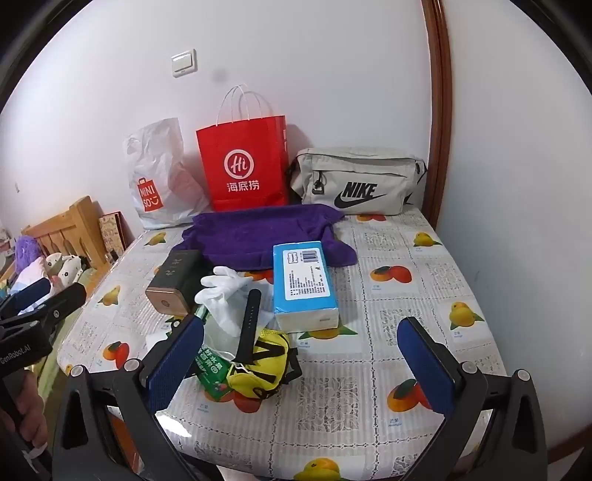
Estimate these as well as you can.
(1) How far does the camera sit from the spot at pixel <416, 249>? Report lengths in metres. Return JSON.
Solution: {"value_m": 0.48}
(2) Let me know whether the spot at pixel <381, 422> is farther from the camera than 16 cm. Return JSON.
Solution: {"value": true}
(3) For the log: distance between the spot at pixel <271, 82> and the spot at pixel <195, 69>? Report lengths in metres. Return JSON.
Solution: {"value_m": 0.26}
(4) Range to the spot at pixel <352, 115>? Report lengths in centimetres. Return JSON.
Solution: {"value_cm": 59}
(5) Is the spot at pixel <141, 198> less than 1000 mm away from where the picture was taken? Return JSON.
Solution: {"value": true}
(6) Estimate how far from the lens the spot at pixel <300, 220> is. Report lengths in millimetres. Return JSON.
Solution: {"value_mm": 596}
